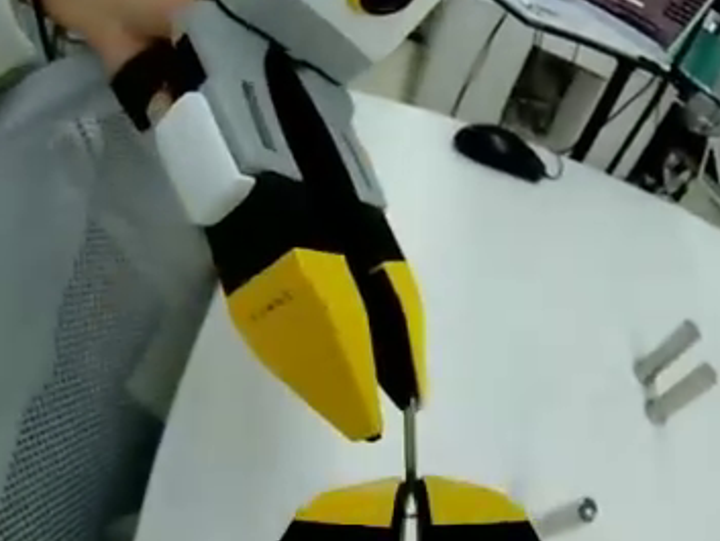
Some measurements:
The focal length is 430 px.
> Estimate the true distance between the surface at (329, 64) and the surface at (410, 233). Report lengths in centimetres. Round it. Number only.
21
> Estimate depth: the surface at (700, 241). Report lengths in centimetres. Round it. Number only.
49
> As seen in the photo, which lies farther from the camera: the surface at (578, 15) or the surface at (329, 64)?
surface at (578, 15)
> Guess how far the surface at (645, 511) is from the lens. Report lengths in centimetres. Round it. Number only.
21
